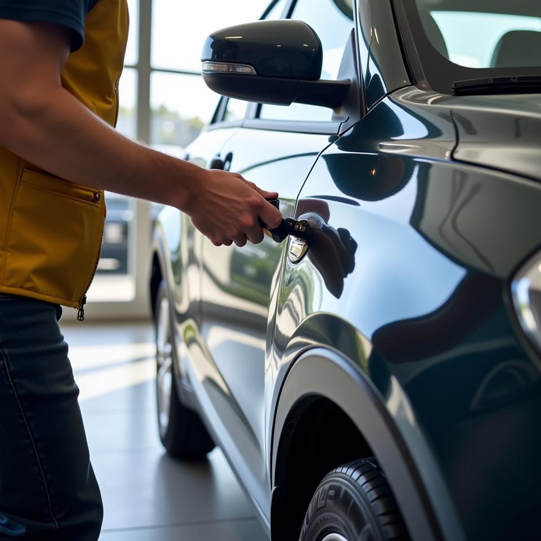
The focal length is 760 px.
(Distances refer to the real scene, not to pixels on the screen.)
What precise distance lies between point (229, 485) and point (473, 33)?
1549 millimetres

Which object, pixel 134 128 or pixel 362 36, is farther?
pixel 134 128

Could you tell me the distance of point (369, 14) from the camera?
121 centimetres

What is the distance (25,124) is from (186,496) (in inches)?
63.1

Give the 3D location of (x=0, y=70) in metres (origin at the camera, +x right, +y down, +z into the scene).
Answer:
(-0.30, -0.22, 0.84)

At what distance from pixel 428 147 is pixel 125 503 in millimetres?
1637

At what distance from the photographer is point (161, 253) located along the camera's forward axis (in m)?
2.37

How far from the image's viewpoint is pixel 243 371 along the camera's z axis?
1.46 meters

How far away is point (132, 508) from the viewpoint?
84.8 inches

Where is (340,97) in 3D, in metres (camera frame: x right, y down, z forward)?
(0.11, -0.28, 1.23)

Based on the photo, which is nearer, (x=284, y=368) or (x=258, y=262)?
(x=284, y=368)

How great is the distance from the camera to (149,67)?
490cm

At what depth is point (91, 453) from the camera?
2.55 meters

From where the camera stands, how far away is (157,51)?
495 centimetres

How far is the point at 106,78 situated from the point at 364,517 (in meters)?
0.67

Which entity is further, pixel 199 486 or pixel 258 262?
pixel 199 486

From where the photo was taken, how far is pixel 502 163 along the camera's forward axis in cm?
79

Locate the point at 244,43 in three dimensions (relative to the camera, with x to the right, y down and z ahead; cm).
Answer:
(-4, -36, 119)

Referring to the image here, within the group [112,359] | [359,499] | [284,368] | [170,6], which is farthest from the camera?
[170,6]

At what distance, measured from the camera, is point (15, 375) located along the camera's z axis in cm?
97

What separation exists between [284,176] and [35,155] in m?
0.51

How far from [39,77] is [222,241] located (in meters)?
0.36

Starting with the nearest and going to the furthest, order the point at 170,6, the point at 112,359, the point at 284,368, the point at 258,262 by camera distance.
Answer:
the point at 284,368, the point at 258,262, the point at 112,359, the point at 170,6
